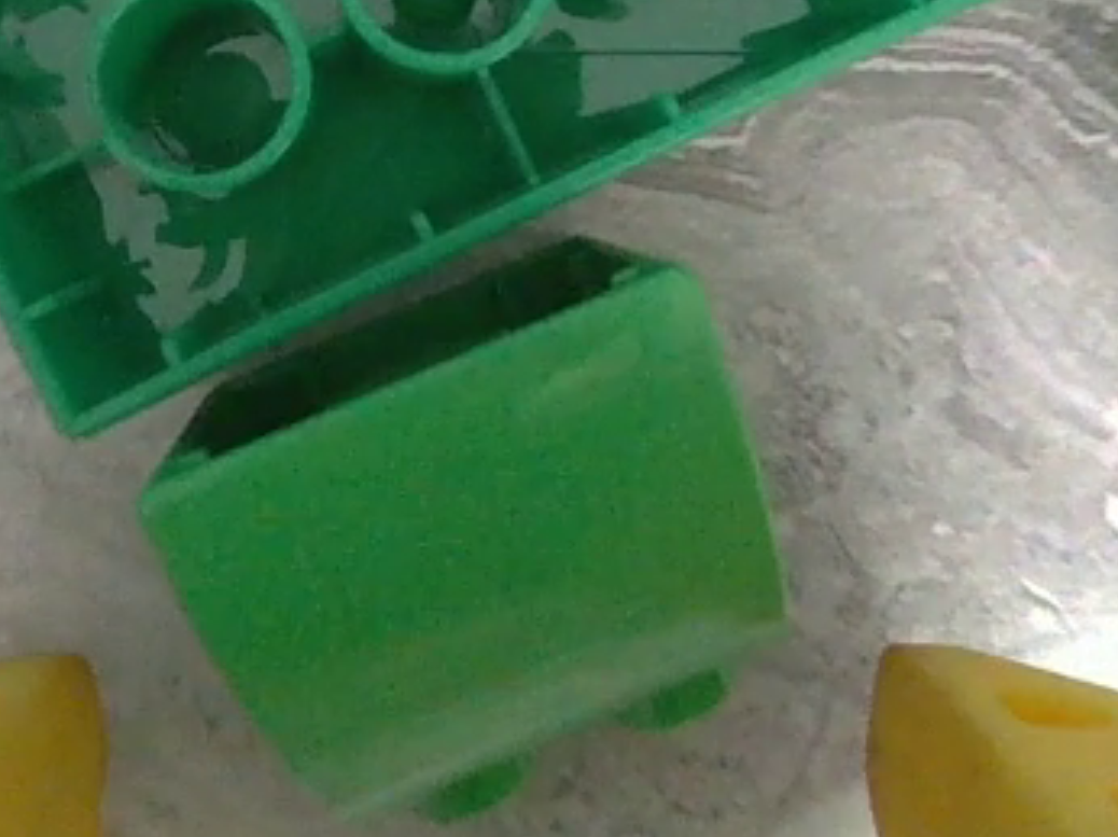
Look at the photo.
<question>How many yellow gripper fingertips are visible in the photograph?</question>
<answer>Two yellow gripper fingertips are visible.</answer>
<question>In this picture, how far from the camera is the small green brick near [463, 563] in mm? Roughly is fine. Answer in a sentence.</question>
<answer>Along the camera's viewing axis, the small green brick near [463, 563] is 69 mm out.</answer>
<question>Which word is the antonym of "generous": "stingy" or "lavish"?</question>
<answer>Stingy</answer>
<question>Tell me how wide the small green brick near [463, 563] is. Use mm. Roughly is fine. Answer in a sentence.</question>
<answer>To fit around the small green brick near [463, 563], the fingers should spread 31 mm.</answer>
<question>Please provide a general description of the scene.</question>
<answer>Green plastic toy building pieces rest on a grey surface with a swirling, marbled pattern. A larger piece with a hollow, ribbed underside extends beyond the upper edge of the view, and a smaller piece lies beside it. Yellow gripper parts are visible near the lower corners.</answer>
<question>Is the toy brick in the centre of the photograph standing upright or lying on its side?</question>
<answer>The toy brick is lying on its side.</answer>
